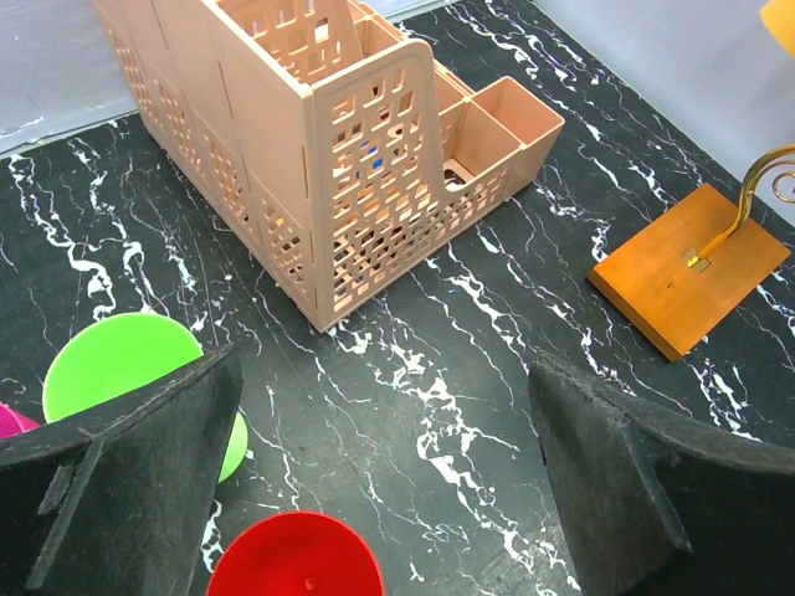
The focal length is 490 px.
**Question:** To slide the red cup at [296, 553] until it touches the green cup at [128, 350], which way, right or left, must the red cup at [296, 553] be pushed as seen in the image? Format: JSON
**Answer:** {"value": "left"}

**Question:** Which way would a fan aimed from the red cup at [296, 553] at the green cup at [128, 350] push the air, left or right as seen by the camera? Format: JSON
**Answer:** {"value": "left"}

